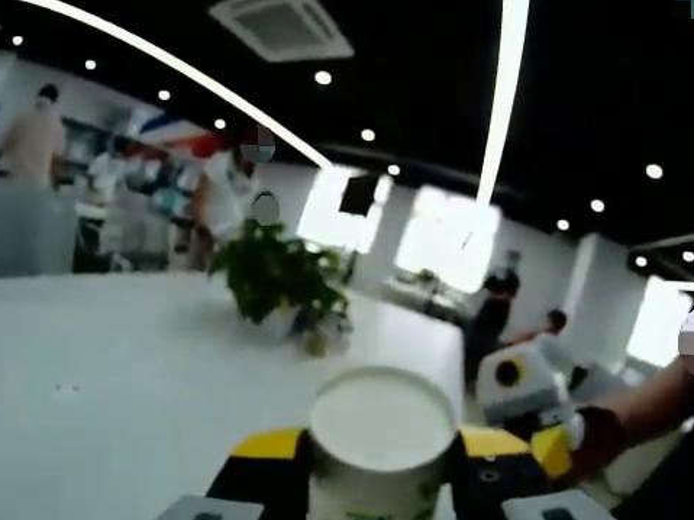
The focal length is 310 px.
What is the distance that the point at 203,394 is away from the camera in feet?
1.509

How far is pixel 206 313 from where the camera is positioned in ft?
2.777

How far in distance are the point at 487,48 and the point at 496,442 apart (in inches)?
112.42

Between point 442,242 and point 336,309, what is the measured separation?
4578 mm

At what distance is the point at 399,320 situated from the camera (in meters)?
1.587

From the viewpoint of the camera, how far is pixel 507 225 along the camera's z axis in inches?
188.99

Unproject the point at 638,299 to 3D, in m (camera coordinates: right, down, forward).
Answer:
(4.784, 0.453, 3.365)

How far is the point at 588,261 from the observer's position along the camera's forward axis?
3.850 m

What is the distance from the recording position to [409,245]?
525.2 centimetres

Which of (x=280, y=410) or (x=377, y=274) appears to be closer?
(x=280, y=410)

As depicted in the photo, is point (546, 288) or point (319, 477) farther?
point (546, 288)

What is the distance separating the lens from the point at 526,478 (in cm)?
5.5

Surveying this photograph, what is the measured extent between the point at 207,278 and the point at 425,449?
131.6 cm

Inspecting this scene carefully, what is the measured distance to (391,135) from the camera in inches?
173.06

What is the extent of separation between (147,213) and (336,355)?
7.396 feet

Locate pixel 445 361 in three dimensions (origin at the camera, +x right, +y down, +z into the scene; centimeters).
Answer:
(37.0, 37.7, 107.4)

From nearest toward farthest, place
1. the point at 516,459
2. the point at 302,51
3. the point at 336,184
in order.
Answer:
the point at 516,459 < the point at 302,51 < the point at 336,184

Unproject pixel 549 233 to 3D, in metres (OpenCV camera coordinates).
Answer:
(3.502, -0.560, 4.546)

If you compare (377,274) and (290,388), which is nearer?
(290,388)

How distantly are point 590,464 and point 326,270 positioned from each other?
0.741 m

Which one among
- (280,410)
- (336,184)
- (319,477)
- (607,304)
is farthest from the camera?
(336,184)

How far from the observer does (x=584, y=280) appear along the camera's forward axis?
3837 mm

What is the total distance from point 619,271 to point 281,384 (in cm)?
547.0
